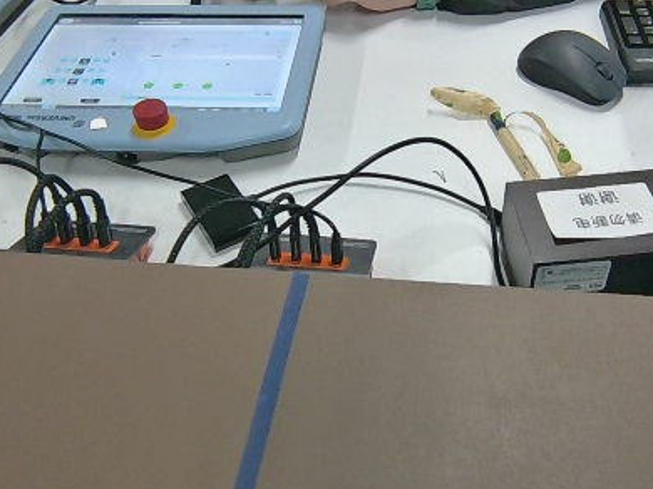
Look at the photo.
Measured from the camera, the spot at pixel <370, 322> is 0.425 metres away.
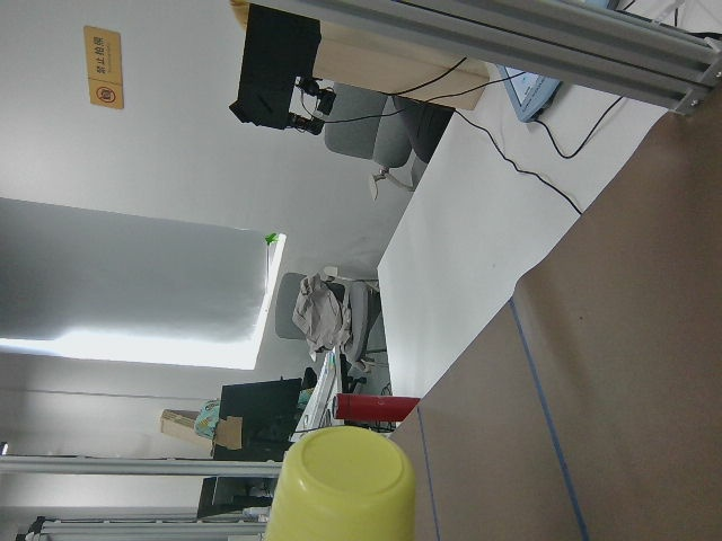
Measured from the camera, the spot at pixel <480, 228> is 1.156 metres away.
